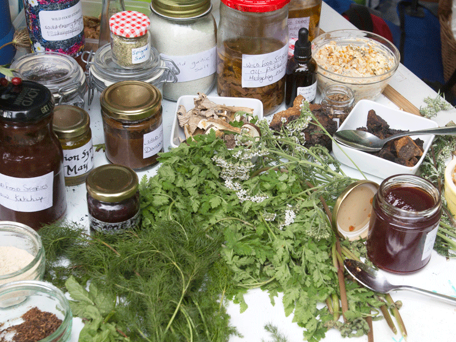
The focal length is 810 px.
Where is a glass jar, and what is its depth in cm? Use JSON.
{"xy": [26, 156], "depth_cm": 77.5}
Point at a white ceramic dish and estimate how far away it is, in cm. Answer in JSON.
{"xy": [394, 123], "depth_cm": 97.0}
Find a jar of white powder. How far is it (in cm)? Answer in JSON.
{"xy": [184, 35], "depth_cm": 93.9}
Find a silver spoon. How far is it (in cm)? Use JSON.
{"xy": [386, 286], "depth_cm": 78.9}
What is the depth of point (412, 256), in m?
0.806
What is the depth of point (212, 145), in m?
0.847
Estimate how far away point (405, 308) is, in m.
0.799
